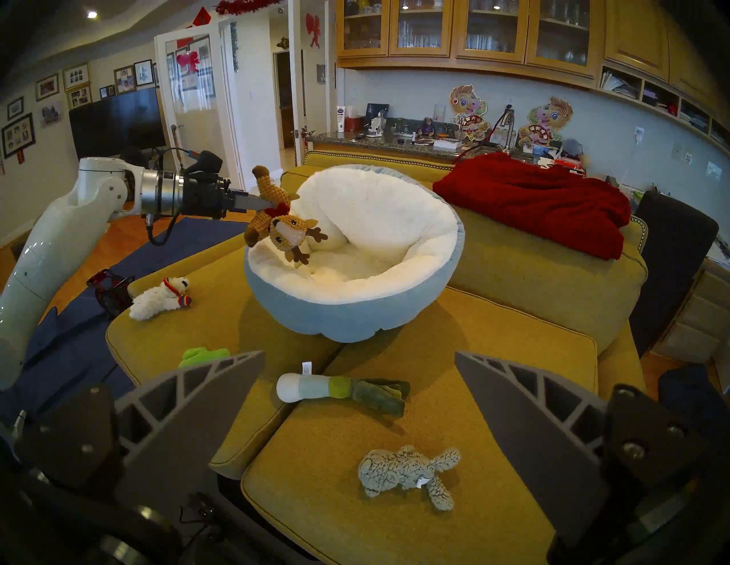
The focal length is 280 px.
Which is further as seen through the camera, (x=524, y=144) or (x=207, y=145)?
(x=207, y=145)

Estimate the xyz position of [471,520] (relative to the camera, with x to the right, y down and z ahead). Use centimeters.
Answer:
(16.4, 35.5, 34.7)

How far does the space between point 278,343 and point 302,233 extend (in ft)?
0.864

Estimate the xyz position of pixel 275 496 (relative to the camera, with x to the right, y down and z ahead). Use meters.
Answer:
(-0.139, 0.355, 0.407)

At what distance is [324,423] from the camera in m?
0.481

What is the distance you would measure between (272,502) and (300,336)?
1.107 ft

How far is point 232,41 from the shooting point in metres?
2.657

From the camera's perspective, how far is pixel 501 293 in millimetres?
768

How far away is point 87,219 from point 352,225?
1.685 ft

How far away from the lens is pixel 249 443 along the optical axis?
47.7 centimetres

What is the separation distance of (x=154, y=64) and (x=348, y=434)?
5205 millimetres

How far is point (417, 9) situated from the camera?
1436 mm

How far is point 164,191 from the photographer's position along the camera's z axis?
0.423 metres

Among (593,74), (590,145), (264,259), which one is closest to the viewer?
(264,259)

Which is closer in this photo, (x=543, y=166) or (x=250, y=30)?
(x=543, y=166)

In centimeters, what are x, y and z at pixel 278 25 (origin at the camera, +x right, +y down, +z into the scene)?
(-108.0, -336.6, 310.3)

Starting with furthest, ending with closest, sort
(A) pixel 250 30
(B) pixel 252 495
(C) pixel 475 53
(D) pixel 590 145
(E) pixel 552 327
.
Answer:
1. (A) pixel 250 30
2. (D) pixel 590 145
3. (C) pixel 475 53
4. (E) pixel 552 327
5. (B) pixel 252 495

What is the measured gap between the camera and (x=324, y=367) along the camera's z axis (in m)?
0.622

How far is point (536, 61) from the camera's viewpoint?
1.285m

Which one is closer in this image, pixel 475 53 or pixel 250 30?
pixel 475 53

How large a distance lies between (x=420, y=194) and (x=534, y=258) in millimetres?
396

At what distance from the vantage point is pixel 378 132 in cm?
194.2

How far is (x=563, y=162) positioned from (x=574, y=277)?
1.092 m
